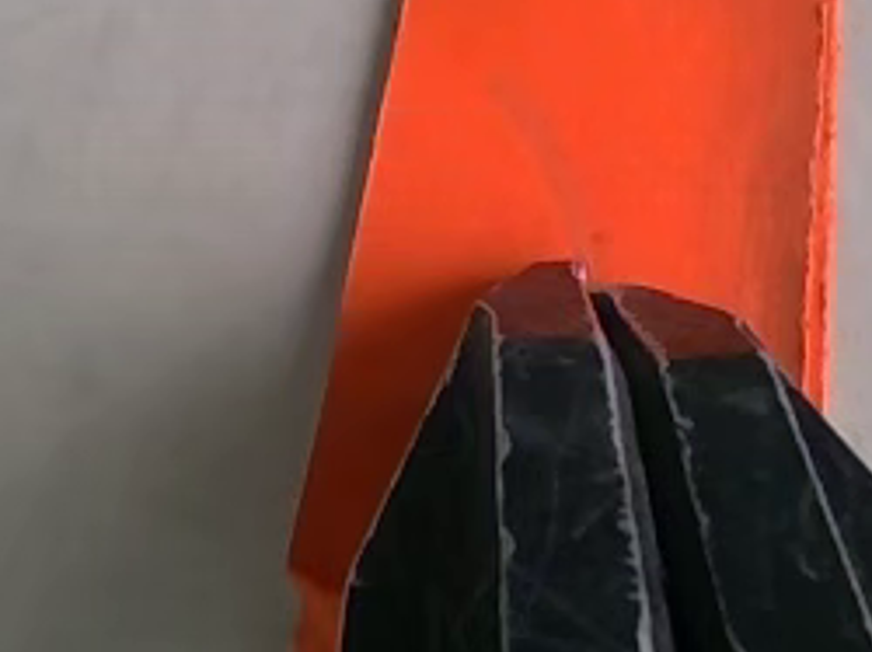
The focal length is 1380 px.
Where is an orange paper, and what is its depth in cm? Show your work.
Pixel: (615, 50)
Edge pixels: (385, 102), (830, 184)
Apparent size = sqrt((830 - 385)^2 + (184 - 102)^2) = 452 px
Actual size ≈ 3.7 cm
Distance = focal length * actual size / apparent size = 1380 * 3.7 / 452 = 11.3 cm
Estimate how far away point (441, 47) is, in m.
0.115
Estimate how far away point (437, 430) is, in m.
0.077
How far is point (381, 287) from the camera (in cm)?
10.7
